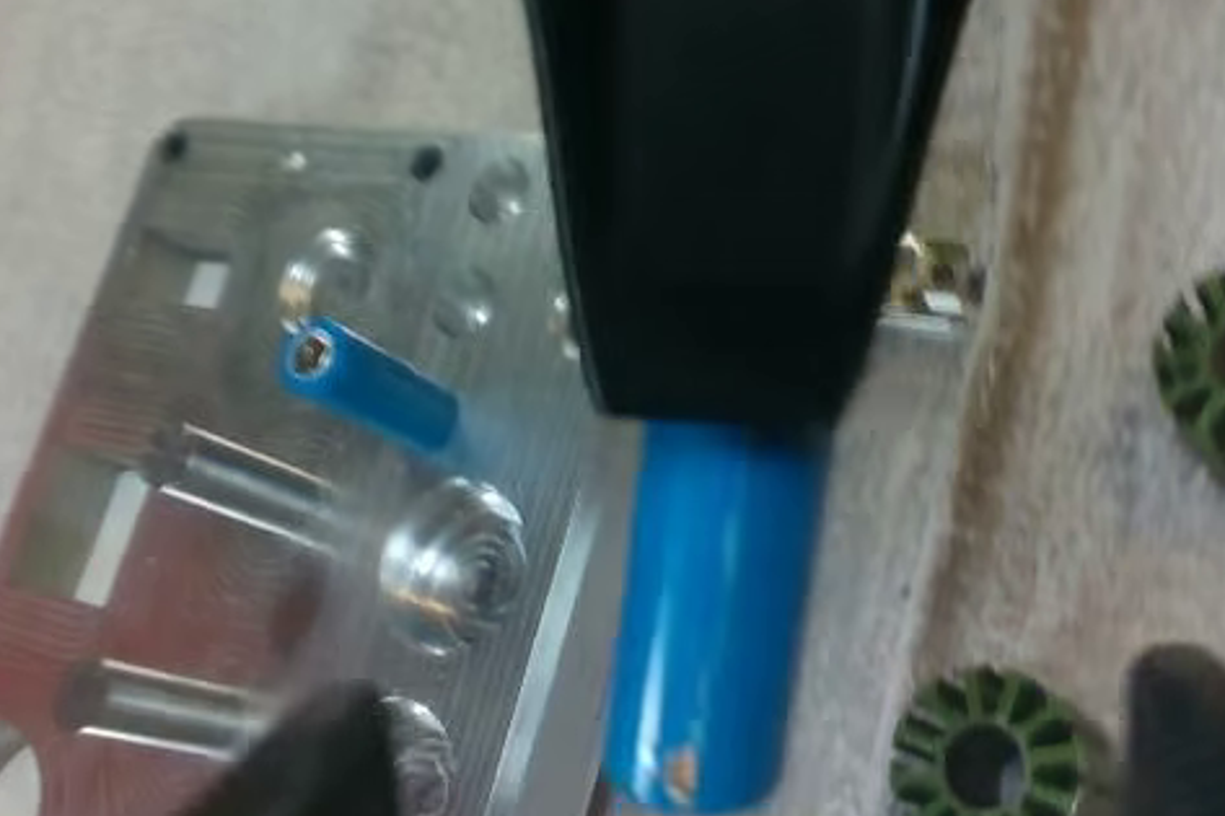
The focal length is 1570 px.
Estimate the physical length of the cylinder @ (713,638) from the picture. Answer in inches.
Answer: 1.4 inches.
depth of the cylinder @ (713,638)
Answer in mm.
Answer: 139 millimeters.
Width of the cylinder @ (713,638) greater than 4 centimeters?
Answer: No.
